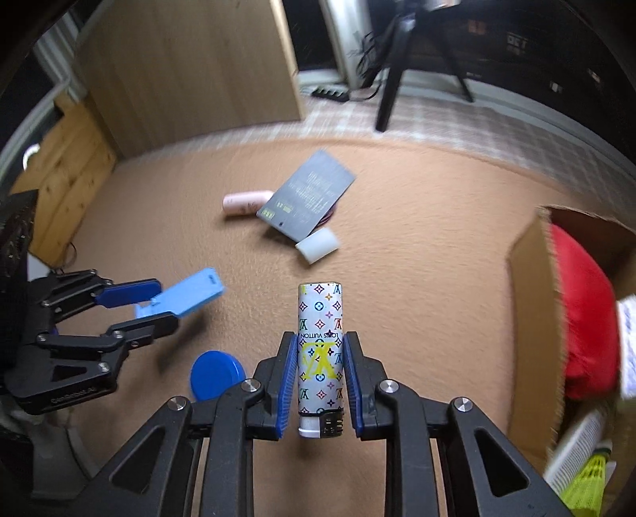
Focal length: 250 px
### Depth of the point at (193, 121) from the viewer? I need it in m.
~0.328 m

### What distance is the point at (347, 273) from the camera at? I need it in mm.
~186 mm

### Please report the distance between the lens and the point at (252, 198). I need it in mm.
~221 mm

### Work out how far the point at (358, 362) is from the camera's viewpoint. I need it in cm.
~9.1 cm

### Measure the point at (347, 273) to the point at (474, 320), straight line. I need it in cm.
~10.3 cm

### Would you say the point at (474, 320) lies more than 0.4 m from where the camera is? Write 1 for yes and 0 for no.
0

